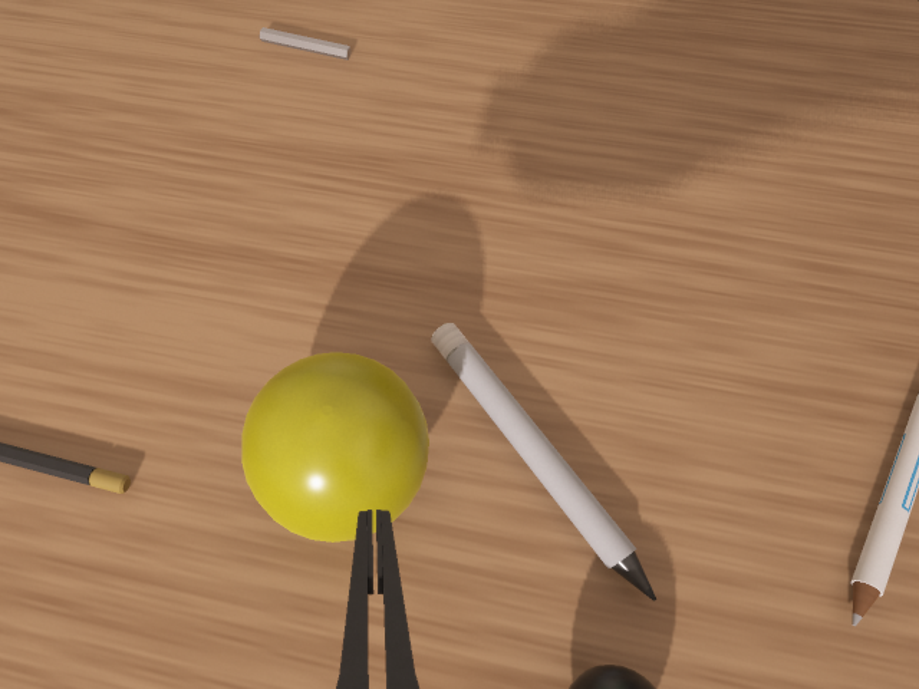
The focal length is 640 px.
Input: How much should the hand move in the plane perpendicular to the gripper's axis to point right at the driver bit at <305, 43>?
Output: 3.6 centimeters to the left / 7.6 centimeters up
Input: How far forward until the jaws are level with the ball at <333, 445>?
Output: ~4.6 centimeters
Input: How far to the side of the end effector does the marker at <542, 458> lie?
Output: 6.6 centimeters to the right
